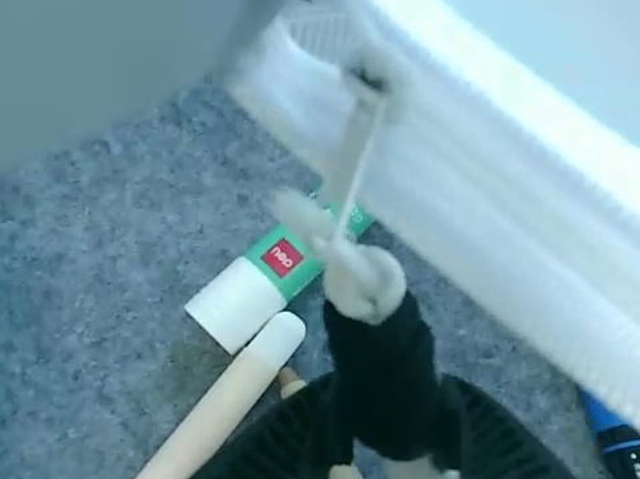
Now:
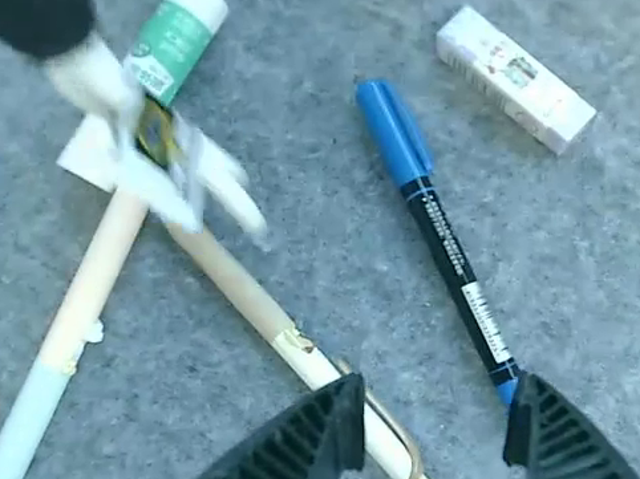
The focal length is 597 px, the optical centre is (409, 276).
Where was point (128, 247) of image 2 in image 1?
[232, 429]
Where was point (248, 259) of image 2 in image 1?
[376, 478]
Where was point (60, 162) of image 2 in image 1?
[186, 305]
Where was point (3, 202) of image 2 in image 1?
[102, 336]
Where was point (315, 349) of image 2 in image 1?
out of view
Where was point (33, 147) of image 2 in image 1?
[159, 281]
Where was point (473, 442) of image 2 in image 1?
out of view
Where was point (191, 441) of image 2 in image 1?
out of view
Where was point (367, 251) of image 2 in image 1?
out of view
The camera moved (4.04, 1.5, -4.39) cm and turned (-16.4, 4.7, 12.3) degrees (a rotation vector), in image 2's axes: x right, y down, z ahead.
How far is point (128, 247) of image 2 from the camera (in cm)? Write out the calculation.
Same point in image 1: (232, 429)
Lens distortion: small
With the camera's turn undone = (232, 429) rotated by (16.4, -4.7, -12.3) degrees = (204, 296)
Shift in x = 204 − 128 = 76 px
Pixels from centre = 204 − 409 = -205 px
Depth = (focal length × move right − pixels from centre × move ahead) ÷ shift = (597 × 4.04 − (-205) × (-4.39)) ÷ 76 = (2411.88 − 899.95) ÷ 76 = 1511.93 ÷ 76 = 19.9 cm
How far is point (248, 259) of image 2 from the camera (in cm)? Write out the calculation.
Same point in image 1: (376, 478)
Lens distortion: small
With the camera's turn undone = (376, 478) rotated by (16.4, -4.7, -12.3) degrees = (354, 309)
Shift in x = 354 − 248 = 106 px
Pixels from centre = 354 − 409 = -55 px
Depth = (focal length × move right − pixels from centre × move ahead) ÷ shift = (597 × 4.04 − (-55) × (-4.39)) ÷ 106 = (2411.88 − 241.45) ÷ 106 = 2170.43 ÷ 106 = 20.5 cm
